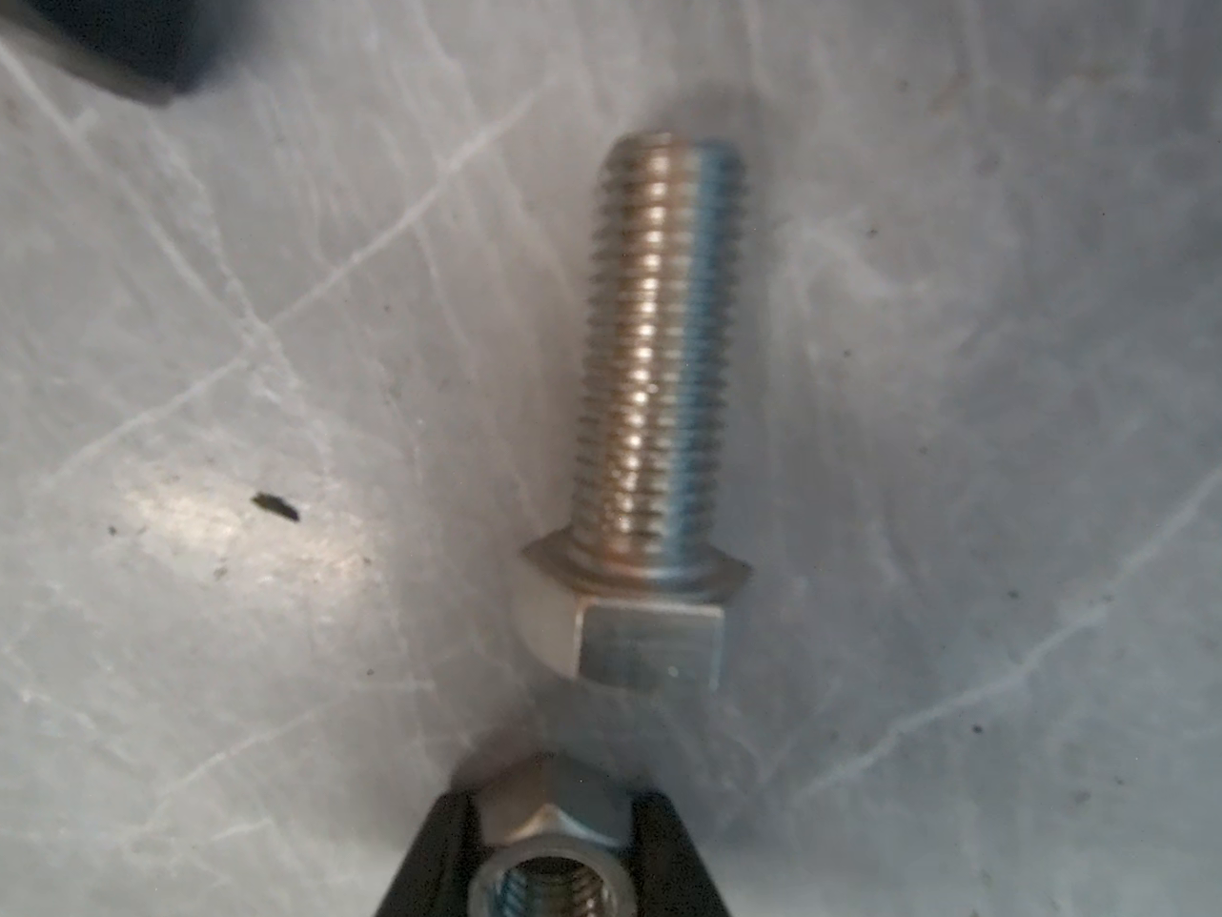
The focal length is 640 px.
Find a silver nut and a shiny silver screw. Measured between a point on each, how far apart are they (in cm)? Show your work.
Silver nut: at (550, 904), depth ≈ 9.1 cm
Shiny silver screw: at (582, 590), depth ≈ 6.3 cm
Offset in the image plane ≈ 4.7 cm
Depth offset = 9.1 − 6.3 = 2.8 cm
Straight-line distance = √(offset in the image plane² + depth offset²) = √(4.7² + 2.8²) = 5.5 cm
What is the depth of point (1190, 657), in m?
0.089
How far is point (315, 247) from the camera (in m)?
0.074
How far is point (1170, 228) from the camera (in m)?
0.074
